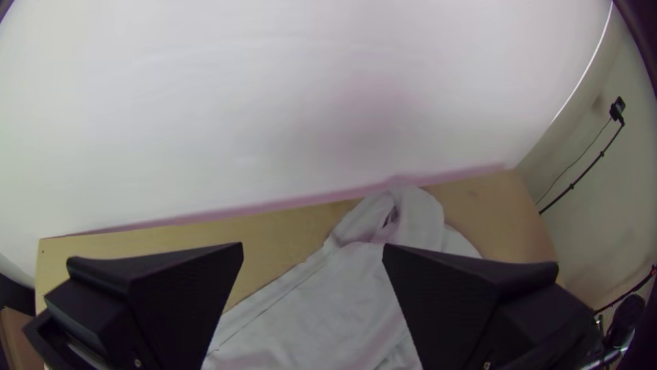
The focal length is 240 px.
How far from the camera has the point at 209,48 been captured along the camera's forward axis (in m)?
0.145

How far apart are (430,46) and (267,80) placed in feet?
0.559

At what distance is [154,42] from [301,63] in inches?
4.88

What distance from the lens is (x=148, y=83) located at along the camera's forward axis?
145 millimetres

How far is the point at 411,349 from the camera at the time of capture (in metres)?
0.248

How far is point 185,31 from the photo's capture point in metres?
0.125

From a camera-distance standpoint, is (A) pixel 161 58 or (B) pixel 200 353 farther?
(A) pixel 161 58

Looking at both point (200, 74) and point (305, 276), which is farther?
point (305, 276)

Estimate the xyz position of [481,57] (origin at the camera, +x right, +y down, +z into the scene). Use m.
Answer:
(0.217, -0.168, 0.213)

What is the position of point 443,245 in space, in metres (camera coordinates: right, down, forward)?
(0.204, 0.091, 0.323)

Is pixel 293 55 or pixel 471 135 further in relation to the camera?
pixel 471 135

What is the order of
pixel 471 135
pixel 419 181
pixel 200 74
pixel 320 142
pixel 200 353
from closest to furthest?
1. pixel 200 353
2. pixel 200 74
3. pixel 320 142
4. pixel 471 135
5. pixel 419 181

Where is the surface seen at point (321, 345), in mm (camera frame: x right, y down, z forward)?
(9, 194, 243)

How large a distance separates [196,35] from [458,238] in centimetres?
42.5

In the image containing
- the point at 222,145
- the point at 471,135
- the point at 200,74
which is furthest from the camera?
the point at 471,135

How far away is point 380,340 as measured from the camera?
0.253 m

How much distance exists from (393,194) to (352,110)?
7.92 inches

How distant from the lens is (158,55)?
131mm

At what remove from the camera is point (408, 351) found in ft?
0.805

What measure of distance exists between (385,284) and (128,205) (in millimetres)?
375

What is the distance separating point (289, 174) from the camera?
30.3cm

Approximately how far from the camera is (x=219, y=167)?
0.255m

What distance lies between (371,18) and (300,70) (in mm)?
78
